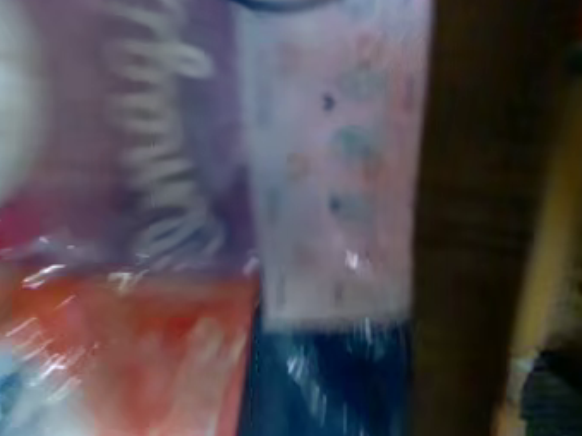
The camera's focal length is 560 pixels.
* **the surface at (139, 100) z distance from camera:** 66 millimeters
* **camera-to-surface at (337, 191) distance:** 69 millimeters
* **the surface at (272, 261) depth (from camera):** 72 millimeters
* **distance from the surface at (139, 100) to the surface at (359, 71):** 27 millimeters
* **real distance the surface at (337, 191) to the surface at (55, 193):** 36 millimeters
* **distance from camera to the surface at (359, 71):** 65 millimeters
